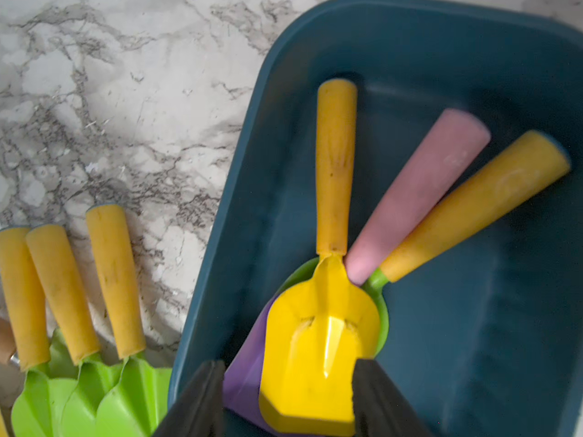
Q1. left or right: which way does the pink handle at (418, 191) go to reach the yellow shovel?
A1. left

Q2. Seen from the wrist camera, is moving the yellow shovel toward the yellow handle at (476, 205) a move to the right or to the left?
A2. right

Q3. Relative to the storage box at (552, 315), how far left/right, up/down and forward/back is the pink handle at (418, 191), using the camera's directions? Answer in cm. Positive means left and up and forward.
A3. (4.8, 5.2, 2.3)

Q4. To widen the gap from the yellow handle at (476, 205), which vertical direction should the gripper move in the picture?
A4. down

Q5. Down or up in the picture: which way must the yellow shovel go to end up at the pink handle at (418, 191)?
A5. up

